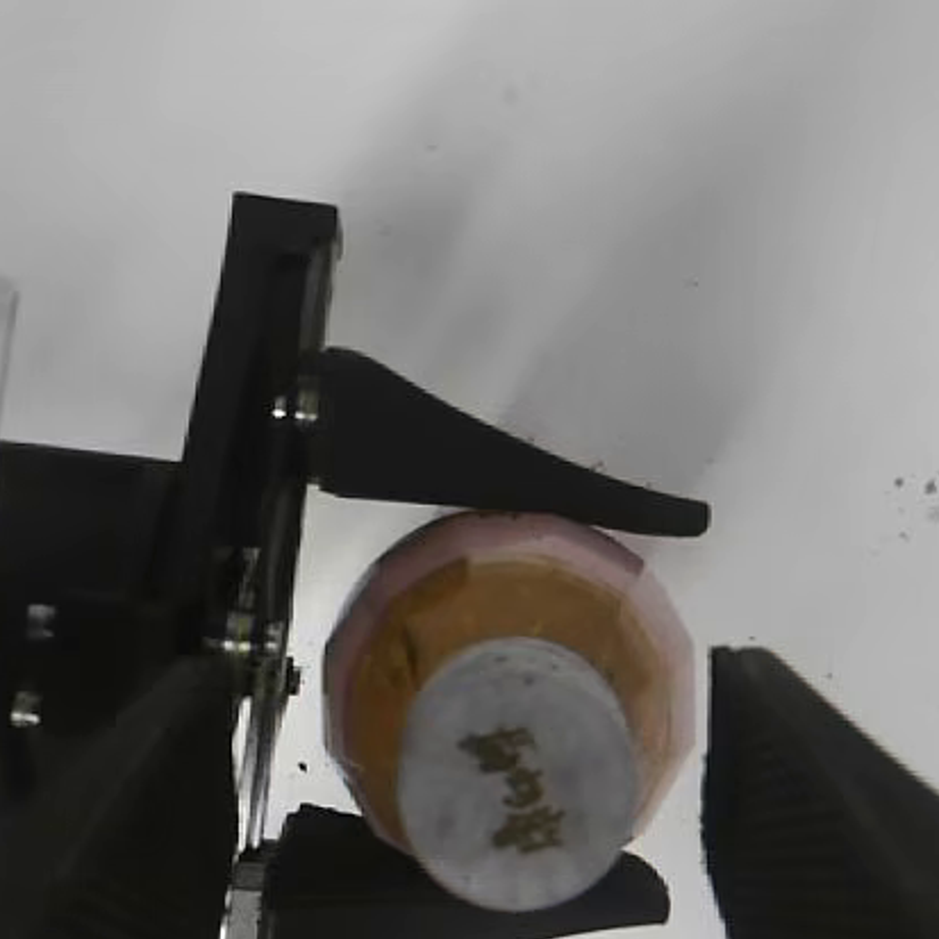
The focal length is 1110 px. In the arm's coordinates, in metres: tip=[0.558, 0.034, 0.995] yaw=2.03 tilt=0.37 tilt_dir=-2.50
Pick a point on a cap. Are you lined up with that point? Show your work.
Cap: pixel (514, 776)
Spot straight below the gripper: (477, 724)
Gap right in the image ≈ 0.004 m
Gap up in the image ≈ -0.005 m
Image right, in the arm's axes = (cos(yaw), sin(yaw)) = (cos(2.03), sin(2.03)) = (-0.443, 0.896)
Image up, in the arm's axes = (-sin(yaw), cos(yaw)) = (-0.896, -0.443)
Move = gap right × image right + gap up × image up = 0.004 × (-0.443, 0.896) + (-0.005) × (-0.896, -0.443) = (0.003, 0.006) m
Goal = tip + move = (0.558, 0.034) + (0.003, 0.006) = (0.561, 0.040) m
Length of the move = √(0.003² + 0.006²) = 0.007 m
Lined up (within 0.02 m)? 0.007 < 0.02, so yes
